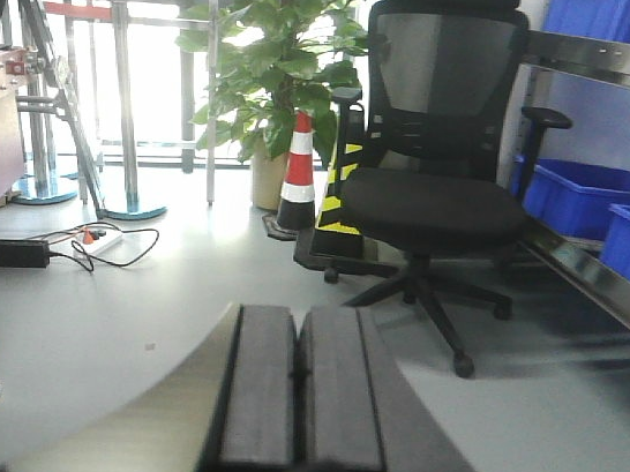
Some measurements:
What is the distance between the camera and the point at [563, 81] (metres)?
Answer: 2.00
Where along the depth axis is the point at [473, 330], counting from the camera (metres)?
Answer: 1.79
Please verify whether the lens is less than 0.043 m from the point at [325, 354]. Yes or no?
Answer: No
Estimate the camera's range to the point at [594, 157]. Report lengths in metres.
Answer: 2.16
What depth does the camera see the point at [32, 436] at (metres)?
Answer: 1.22
